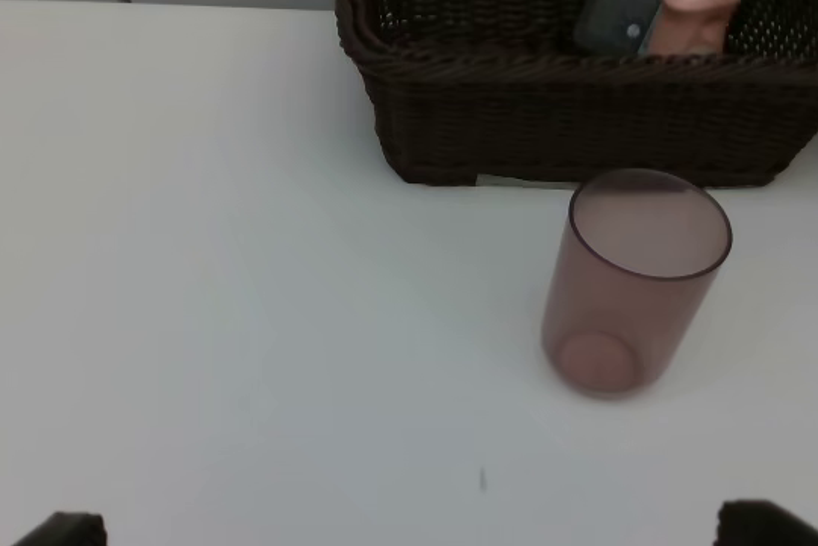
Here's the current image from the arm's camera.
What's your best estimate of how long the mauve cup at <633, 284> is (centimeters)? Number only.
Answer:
10.8
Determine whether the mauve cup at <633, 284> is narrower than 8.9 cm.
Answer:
yes
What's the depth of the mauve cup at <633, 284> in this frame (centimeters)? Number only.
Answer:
37.8
